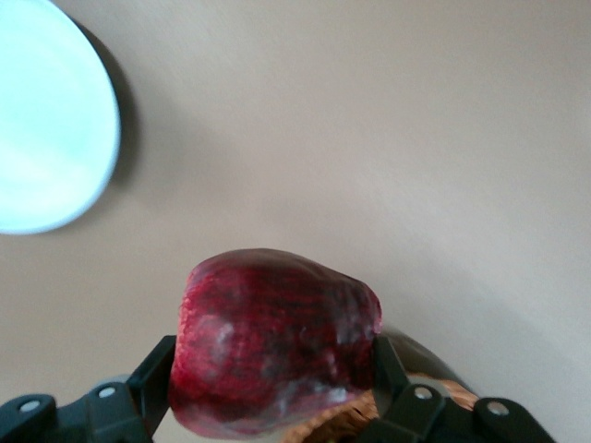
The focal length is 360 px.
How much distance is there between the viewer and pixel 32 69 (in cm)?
29.4

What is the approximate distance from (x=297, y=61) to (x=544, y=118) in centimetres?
23.4

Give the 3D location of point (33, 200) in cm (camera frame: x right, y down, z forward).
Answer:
(-23.5, -2.2, 31.4)

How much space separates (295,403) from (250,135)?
0.829 ft

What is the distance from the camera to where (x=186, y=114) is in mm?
315

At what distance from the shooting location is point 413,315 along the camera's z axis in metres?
0.38

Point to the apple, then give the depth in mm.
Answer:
[272, 342], 112 mm

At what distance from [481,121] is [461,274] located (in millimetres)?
152

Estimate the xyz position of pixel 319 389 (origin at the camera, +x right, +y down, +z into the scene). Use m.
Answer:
(0.007, 0.055, 0.119)

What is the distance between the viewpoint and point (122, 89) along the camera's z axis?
307mm

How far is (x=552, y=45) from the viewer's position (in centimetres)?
31.4

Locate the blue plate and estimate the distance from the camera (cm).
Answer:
(46,121), 30.4 cm

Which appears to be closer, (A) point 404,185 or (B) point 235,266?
(B) point 235,266

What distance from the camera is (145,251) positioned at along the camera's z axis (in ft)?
1.13

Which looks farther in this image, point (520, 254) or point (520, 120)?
point (520, 254)

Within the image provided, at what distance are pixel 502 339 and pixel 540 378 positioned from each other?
2.90 inches

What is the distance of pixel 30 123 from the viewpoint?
305 mm

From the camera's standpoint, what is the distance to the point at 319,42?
1.001 ft

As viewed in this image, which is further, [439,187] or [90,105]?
[439,187]
